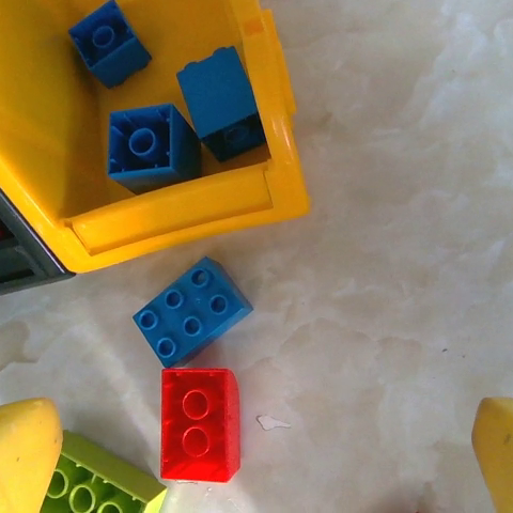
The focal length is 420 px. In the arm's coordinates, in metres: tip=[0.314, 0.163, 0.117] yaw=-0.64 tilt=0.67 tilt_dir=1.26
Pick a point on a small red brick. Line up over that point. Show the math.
Small red brick: at (199, 423)
Spot straight below the gripper: (324, 375)
Offset right in the image ~ -0.054 m
Offset up in the image ~ -0.021 m
Image right, in the arm's axes = (cos(yaw), sin(yaw)) = (cos(-0.64), sin(-0.64)) = (0.802, -0.597)
Image up, in the arm's axes = (-sin(yaw), cos(yaw)) = (0.597, 0.802)
Move = offset right * image right + offset up * image up = -0.054 * (0.802, -0.597) + (-0.021) * (0.597, 0.802) = (-0.056, 0.015) m
Target = tip + move = (0.314, 0.163) + (-0.056, 0.015) = (0.258, 0.178) m
Length of the move = sqrt((-0.056)**2 + 0.015**2) = 0.058 m
Lined up before moving (within 0.02 m)? 0.058 >= 0.02, so no
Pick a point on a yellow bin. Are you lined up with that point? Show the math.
Yellow bin: at (189, 219)
Spot straight below the gripper: (324, 375)
Offset right in the image ~ -0.054 m
Offset up in the image ~ 0.069 m
Image right, in the arm's axes = (cos(yaw), sin(yaw)) = (cos(-0.64), sin(-0.64)) = (0.802, -0.597)
Image up, in the arm's axes = (-sin(yaw), cos(yaw)) = (0.597, 0.802)
Move = offset right * image right + offset up * image up = -0.054 * (0.802, -0.597) + 0.069 * (0.597, 0.802) = (-0.002, 0.088) m
Target = tip + move = (0.314, 0.163) + (-0.002, 0.088) = (0.312, 0.251) m
Length of the move = sqrt((-0.002)**2 + 0.088**2) = 0.088 m
Lined up (within 0.02 m)? 0.088 >= 0.02, so no
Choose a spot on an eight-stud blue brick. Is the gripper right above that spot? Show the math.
Eight-stud blue brick: at (191, 311)
Spot straight below the gripper: (324, 375)
Offset right in the image ~ -0.059 m
Offset up in the image ~ 0.029 m
Image right, in the arm's axes = (cos(yaw), sin(yaw)) = (cos(-0.64), sin(-0.64)) = (0.802, -0.597)
Image up, in the arm's axes = (-sin(yaw), cos(yaw)) = (0.597, 0.802)
Move = offset right * image right + offset up * image up = -0.059 * (0.802, -0.597) + 0.029 * (0.597, 0.802) = (-0.030, 0.058) m
Target = tip + move = (0.314, 0.163) + (-0.030, 0.058) = (0.284, 0.221) m
Length of the move = sqrt((-0.030)**2 + 0.058**2) = 0.065 m
Lined up (within 0.02 m)? 0.065 >= 0.02, so no
